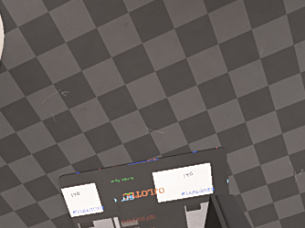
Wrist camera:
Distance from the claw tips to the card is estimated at 5 cm.
